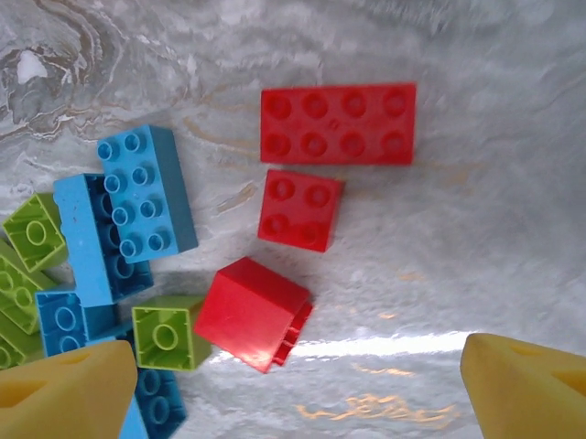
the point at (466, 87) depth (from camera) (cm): 14.9
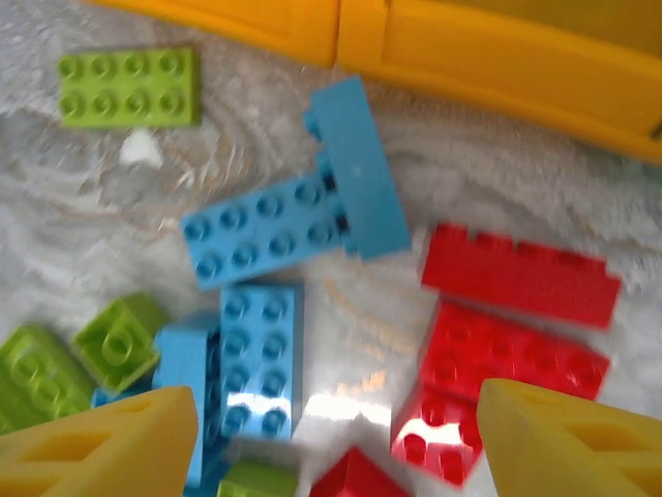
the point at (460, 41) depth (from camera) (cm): 12.1
